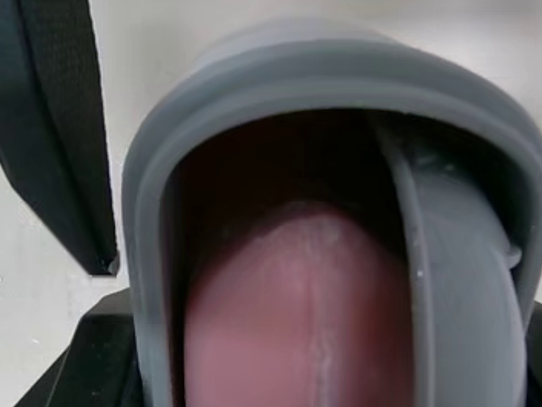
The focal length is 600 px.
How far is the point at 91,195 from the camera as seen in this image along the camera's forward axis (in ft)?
0.215

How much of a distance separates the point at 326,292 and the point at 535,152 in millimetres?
32

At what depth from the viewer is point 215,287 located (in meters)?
0.060

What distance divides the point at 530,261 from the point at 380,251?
0.067 feet

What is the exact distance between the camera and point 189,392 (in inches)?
2.37

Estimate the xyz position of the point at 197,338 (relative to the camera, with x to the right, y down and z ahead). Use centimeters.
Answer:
(-0.7, 1.4, 6.0)

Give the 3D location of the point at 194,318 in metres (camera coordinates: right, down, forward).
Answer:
(-0.008, 0.012, 0.061)

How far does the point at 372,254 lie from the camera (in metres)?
0.057

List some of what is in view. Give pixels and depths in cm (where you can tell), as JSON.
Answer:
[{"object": "grey lid", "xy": [462, 373]}, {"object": "pink soap bar", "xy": [301, 406], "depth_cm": 5.4}]

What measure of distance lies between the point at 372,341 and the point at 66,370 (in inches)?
1.30

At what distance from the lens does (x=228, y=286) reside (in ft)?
0.193

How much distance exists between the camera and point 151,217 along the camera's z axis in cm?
6.1

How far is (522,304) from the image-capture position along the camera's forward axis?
0.066 meters

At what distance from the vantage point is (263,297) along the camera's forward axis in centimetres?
5.6
